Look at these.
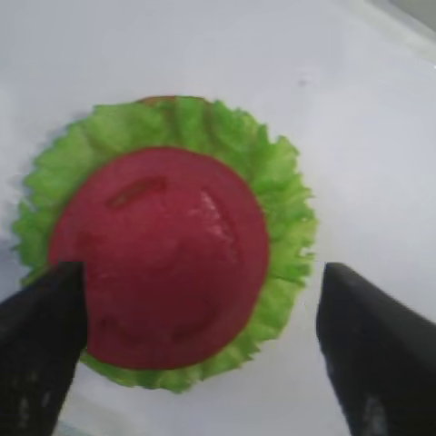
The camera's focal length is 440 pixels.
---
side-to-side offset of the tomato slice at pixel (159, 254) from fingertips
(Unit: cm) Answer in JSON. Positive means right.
{"right_cm": -1.5}
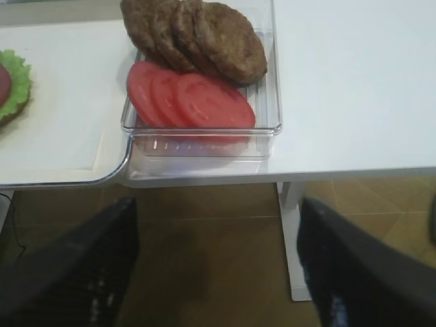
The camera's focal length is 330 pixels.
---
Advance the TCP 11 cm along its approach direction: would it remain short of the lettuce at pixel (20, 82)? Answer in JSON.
{"value": true}
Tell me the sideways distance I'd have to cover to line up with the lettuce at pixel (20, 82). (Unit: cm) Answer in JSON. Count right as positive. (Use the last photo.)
{"right_cm": -20.2}
